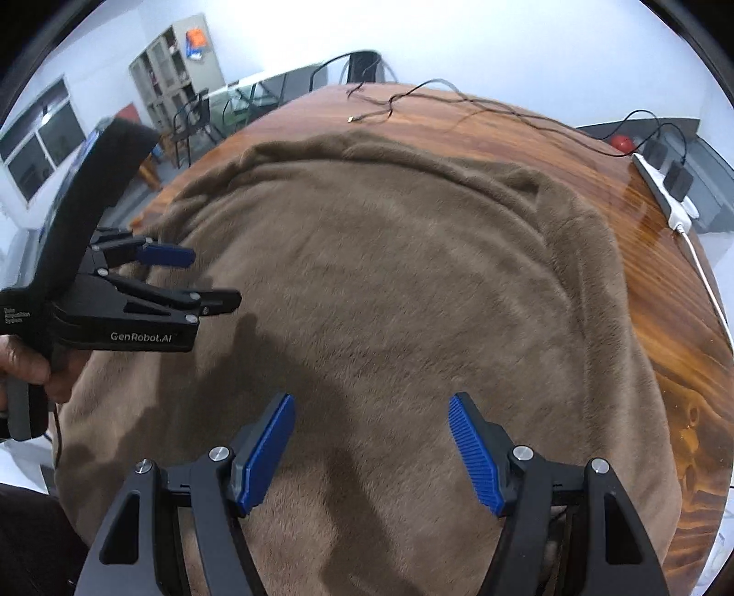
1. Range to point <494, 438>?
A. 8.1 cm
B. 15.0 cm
A
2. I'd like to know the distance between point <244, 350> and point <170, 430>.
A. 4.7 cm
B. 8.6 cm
B
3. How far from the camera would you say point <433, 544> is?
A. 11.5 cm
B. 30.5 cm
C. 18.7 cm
A
